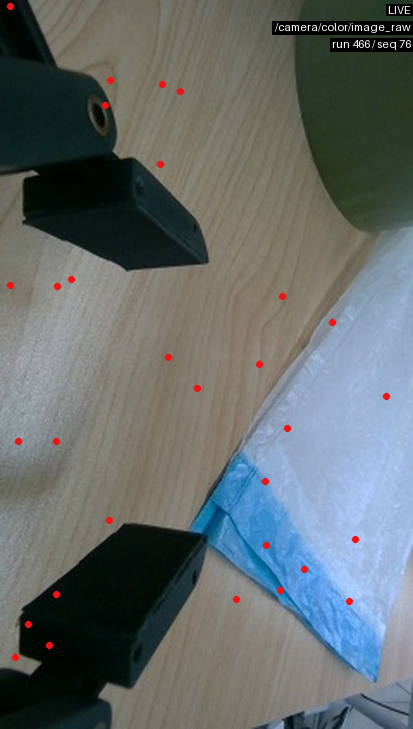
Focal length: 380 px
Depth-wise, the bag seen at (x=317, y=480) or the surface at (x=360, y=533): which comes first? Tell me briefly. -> the bag seen at (x=317, y=480)
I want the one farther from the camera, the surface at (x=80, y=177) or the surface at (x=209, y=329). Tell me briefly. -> the surface at (x=209, y=329)
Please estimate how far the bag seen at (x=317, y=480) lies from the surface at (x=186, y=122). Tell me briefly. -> About 20.4 cm, straight-line.
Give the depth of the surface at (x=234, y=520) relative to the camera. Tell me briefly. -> Depth: 17.4 cm.
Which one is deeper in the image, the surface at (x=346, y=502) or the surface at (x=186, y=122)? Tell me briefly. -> The surface at (x=346, y=502).
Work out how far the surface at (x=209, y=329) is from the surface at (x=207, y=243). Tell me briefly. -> About 3.9 cm apart.
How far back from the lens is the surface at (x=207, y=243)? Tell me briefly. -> Estimated at 16.9 cm.
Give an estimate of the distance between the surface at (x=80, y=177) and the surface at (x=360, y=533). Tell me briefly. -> They're about 28.7 cm apart.
